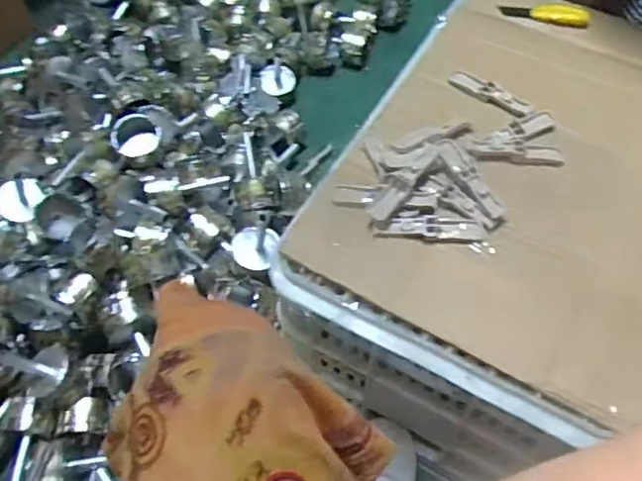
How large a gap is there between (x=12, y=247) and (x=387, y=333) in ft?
1.615

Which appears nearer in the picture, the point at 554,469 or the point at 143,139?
the point at 554,469

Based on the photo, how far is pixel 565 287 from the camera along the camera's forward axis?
544 millimetres

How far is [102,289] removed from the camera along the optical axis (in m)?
0.729

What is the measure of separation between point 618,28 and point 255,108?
0.563 m

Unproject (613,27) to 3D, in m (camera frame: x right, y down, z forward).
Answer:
(0.358, -0.261, 0.738)

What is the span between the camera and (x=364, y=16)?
1.157 m

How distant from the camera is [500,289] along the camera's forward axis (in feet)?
1.784

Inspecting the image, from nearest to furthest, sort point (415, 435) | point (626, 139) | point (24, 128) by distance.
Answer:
1. point (626, 139)
2. point (415, 435)
3. point (24, 128)

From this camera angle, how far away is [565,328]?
52.8 cm

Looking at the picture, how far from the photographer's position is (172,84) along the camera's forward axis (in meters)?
0.936

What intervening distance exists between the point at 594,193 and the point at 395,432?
353 mm

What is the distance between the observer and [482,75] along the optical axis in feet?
2.271

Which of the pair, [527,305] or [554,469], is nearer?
[554,469]

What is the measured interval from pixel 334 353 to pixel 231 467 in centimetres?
30.6

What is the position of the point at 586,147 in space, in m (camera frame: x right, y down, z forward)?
(0.273, -0.095, 0.620)

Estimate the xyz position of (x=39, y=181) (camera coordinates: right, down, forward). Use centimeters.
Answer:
(-36.9, -7.7, 79.1)

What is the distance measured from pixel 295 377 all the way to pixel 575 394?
0.269 meters

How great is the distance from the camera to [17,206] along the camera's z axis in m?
0.769

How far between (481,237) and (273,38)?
70.7 cm

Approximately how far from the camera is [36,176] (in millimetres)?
796

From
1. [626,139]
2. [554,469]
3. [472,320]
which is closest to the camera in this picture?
[554,469]

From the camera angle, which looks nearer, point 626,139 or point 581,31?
point 626,139
